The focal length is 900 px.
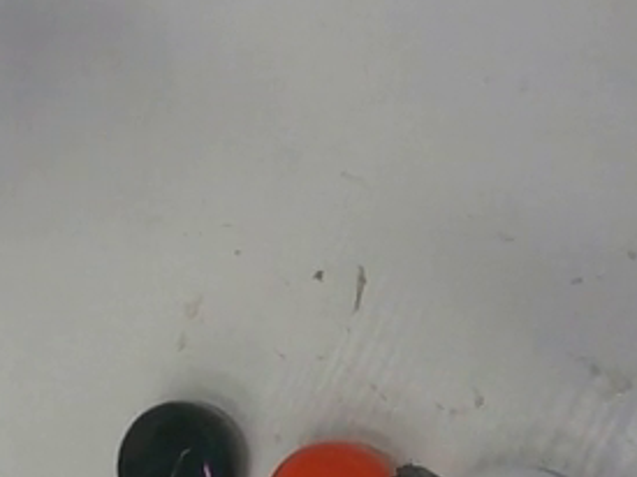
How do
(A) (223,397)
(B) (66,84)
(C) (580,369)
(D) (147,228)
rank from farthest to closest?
(B) (66,84), (D) (147,228), (A) (223,397), (C) (580,369)

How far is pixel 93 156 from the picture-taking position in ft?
1.262

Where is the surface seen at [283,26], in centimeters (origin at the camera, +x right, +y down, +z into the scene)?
(-1.5, -7.9, 36.0)

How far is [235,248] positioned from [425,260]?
2.90 inches

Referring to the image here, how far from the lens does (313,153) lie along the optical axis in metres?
0.342

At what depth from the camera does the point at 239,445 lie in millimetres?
326

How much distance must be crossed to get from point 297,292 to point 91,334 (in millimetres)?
94

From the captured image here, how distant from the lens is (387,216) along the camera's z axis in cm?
32.6

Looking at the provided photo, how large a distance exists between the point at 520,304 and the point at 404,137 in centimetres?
7.2

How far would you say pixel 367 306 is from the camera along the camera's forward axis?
0.321m

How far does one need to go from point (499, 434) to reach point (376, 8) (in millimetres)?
158

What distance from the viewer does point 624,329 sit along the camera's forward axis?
0.287 metres

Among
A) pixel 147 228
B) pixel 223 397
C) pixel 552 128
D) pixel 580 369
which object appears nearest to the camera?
pixel 580 369

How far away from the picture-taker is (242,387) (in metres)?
0.332

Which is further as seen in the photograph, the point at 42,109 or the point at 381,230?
the point at 42,109

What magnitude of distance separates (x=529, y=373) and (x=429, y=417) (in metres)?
0.034

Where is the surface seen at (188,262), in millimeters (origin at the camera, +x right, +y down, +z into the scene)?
(-51, 10, 354)

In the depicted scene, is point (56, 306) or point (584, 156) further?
point (56, 306)

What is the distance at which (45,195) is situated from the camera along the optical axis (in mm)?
391

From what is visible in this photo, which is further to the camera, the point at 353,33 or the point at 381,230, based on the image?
the point at 353,33

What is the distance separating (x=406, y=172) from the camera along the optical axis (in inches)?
12.86

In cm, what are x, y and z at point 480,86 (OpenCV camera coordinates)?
(5.2, -4.9, 32.3)

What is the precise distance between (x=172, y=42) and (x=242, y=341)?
13.0 cm
